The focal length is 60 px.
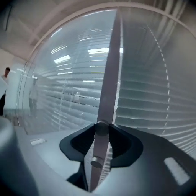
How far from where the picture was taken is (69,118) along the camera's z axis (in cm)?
20.1

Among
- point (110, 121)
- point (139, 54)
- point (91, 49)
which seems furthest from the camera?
point (91, 49)

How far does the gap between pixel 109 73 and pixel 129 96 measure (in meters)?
0.082

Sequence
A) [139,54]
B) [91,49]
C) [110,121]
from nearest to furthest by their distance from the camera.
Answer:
[110,121] < [139,54] < [91,49]

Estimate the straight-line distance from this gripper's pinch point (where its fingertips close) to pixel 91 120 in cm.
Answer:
7.0

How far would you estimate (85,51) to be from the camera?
0.665 feet

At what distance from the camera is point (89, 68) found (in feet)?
0.616

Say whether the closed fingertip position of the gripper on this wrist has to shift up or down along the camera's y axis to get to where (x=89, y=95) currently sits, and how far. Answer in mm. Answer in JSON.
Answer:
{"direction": "up", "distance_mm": 57}

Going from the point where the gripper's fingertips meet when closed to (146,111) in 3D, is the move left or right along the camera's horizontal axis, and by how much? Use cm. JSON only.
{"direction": "right", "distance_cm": 12.3}

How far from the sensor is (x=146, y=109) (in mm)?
121

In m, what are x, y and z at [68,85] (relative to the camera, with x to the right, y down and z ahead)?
(-0.118, -0.046, 0.214)

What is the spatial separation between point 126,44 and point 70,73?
23.8 centimetres

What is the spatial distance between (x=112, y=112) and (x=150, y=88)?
12.8 centimetres

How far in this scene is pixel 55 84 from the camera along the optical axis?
9.48 inches

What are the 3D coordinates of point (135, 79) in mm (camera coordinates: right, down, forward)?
(101, -52, 134)

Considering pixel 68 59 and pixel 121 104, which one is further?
pixel 68 59

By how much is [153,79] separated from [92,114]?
8.17 inches

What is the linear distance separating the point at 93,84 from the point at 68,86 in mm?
108

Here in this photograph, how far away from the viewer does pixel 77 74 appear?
0.202 meters

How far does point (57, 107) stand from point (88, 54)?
0.834 ft

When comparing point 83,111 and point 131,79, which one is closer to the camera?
point 131,79

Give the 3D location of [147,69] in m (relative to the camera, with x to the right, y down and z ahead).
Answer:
(0.142, -0.085, 0.123)

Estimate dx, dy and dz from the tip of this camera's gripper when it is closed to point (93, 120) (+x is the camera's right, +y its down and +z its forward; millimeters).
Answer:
(-19, 19, 63)

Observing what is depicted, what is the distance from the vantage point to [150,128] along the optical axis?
0.367 feet

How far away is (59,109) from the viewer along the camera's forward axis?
222 millimetres

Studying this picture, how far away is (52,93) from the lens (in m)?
0.244

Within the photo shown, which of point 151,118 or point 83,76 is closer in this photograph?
point 151,118
